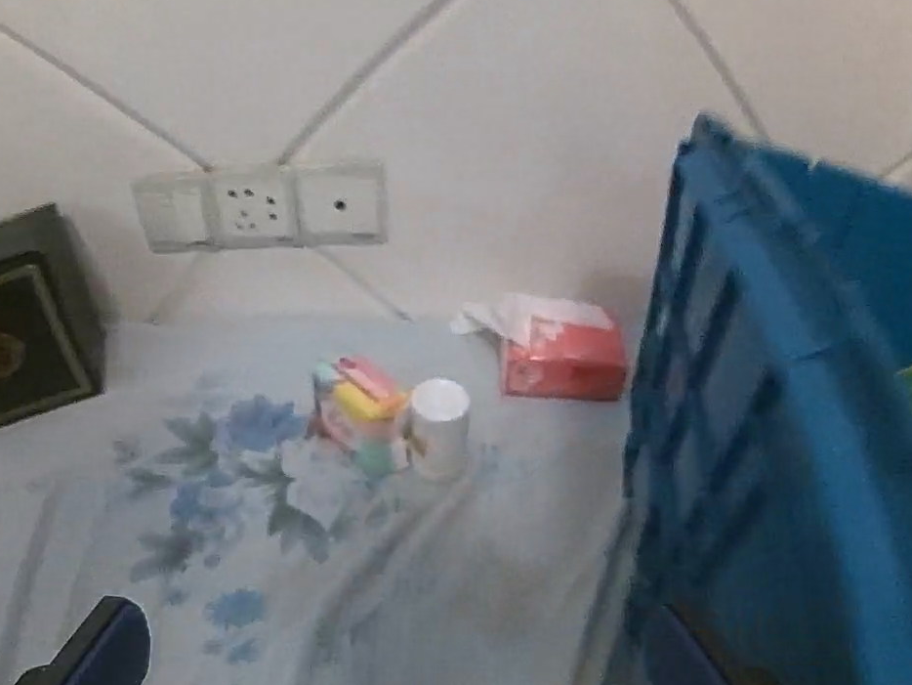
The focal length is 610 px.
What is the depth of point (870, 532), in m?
0.114
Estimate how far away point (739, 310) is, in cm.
19.7
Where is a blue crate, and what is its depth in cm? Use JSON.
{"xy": [801, 444], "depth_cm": 14.2}
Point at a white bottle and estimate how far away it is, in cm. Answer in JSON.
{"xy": [441, 429], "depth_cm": 44.4}
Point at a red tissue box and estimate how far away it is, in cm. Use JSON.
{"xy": [561, 351], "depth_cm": 52.4}
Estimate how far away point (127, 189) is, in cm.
53.6
